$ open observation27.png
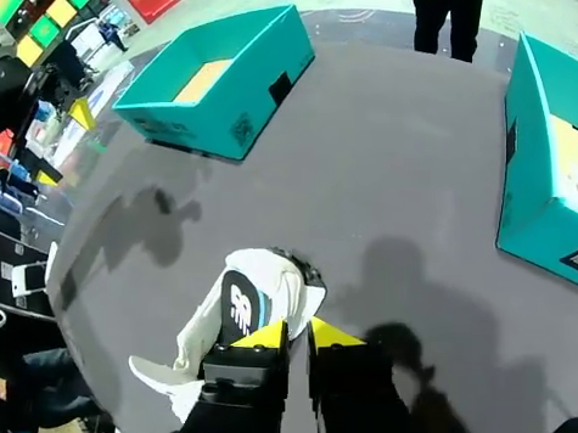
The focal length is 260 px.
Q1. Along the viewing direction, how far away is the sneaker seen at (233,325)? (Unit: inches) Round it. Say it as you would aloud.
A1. ten inches

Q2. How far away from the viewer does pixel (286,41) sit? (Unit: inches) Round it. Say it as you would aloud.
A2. sixteen inches

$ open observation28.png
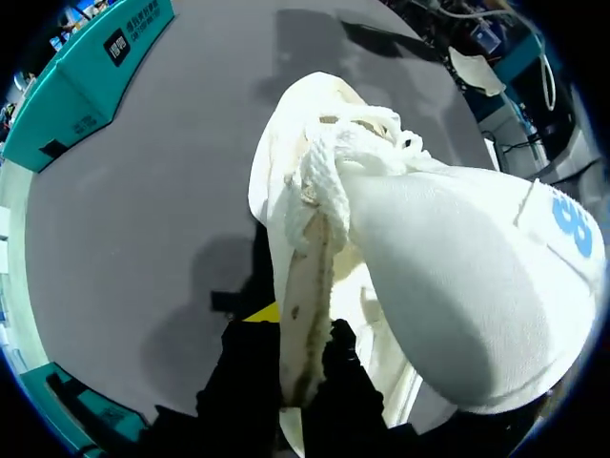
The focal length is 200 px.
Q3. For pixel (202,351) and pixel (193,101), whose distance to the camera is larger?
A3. pixel (193,101)

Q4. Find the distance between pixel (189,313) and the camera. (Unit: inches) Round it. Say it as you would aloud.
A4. six inches

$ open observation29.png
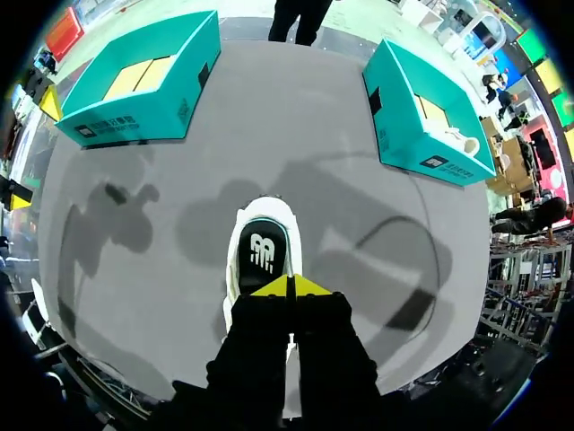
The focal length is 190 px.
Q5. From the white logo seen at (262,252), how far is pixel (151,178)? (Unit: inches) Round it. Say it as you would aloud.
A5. ten inches

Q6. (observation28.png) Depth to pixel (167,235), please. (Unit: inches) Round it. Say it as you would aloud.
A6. six inches

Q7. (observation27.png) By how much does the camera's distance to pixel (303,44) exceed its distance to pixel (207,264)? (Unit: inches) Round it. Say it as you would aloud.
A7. three inches

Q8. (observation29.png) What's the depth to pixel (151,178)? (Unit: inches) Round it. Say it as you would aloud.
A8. eleven inches

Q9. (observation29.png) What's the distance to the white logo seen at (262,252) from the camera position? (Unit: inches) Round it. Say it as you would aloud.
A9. nine inches

